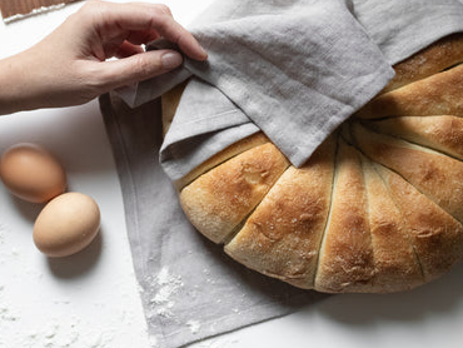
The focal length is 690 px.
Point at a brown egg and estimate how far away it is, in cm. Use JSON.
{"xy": [66, 224], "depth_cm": 50.6}
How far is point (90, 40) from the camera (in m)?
0.50
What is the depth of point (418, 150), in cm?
49.1
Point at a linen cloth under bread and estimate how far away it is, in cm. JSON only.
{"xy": [284, 93], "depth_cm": 49.0}
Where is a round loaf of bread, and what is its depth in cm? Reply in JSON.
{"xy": [371, 179], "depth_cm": 49.2}
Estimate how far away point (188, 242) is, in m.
0.54
